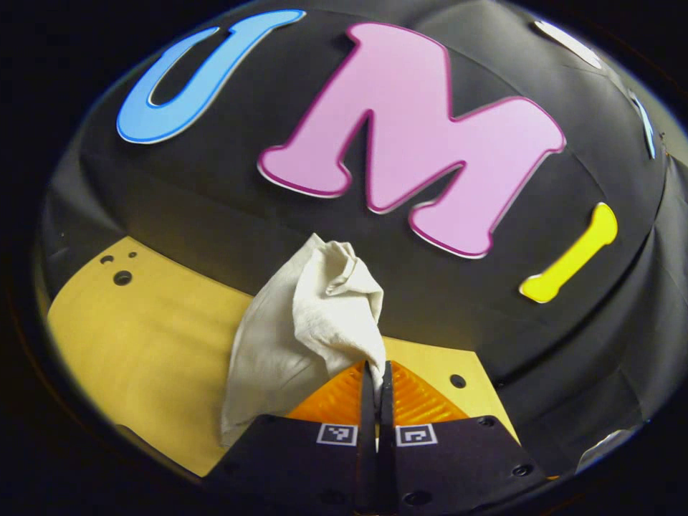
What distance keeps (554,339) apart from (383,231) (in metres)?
0.748

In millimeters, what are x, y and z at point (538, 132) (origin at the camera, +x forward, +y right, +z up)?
(170, 240, 193)

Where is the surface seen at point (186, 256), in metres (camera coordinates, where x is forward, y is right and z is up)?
(0.392, -0.326, 0.005)

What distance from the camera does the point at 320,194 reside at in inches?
10.72

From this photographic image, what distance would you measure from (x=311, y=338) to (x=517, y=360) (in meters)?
0.837

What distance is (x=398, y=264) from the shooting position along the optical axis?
338 millimetres

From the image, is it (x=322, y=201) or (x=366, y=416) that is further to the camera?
(x=322, y=201)

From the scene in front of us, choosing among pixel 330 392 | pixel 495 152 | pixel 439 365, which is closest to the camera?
pixel 330 392

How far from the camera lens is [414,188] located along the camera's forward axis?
25.6 cm

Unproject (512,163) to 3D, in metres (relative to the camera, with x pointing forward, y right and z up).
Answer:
(0.210, 0.208, 0.142)

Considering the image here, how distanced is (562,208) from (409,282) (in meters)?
0.303

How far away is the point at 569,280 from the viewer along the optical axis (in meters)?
0.324

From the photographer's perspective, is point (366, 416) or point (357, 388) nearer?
point (366, 416)

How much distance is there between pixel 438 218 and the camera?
277mm

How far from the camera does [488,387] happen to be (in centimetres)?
47.5

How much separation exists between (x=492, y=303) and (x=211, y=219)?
1.771 feet

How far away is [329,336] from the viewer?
13.9cm

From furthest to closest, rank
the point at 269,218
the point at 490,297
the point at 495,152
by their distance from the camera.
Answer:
the point at 490,297
the point at 269,218
the point at 495,152

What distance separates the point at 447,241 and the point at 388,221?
0.094m

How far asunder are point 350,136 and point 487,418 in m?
0.282

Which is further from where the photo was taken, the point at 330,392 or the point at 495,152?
the point at 495,152

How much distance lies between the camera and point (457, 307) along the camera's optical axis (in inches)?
15.65

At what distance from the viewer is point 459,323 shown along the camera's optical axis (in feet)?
1.429
